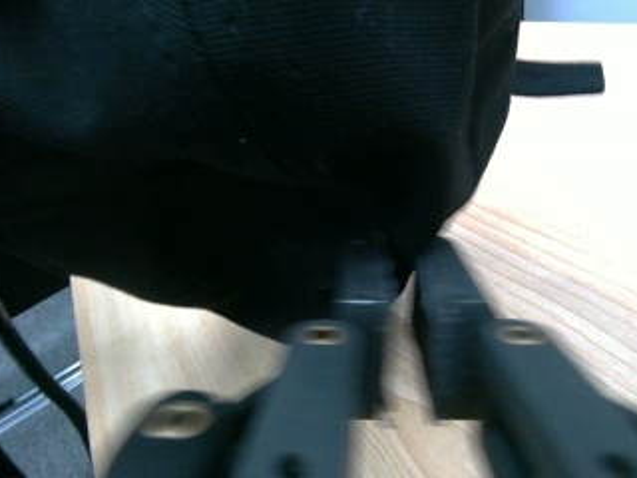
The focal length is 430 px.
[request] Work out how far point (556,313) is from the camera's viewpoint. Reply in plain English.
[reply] Point (556,313) sits 19.6 centimeters from the camera.
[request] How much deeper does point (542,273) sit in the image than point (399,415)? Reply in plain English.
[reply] The offset in depth of point (542,273) relative to point (399,415) is 3.2 centimeters.
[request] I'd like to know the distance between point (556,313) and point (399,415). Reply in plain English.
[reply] The direct distance between point (556,313) and point (399,415) works out to 8.9 centimeters.
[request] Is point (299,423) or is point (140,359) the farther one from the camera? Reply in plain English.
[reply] Comparing point (299,423) with point (140,359), the object at greater depth is point (140,359).
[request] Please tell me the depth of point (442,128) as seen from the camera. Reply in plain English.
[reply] Point (442,128) lies at roughly 7.1 centimeters from the camera.
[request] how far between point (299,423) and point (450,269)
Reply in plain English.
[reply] The straight-line distance between point (299,423) and point (450,269) is 4.8 centimeters.
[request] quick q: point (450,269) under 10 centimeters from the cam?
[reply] yes
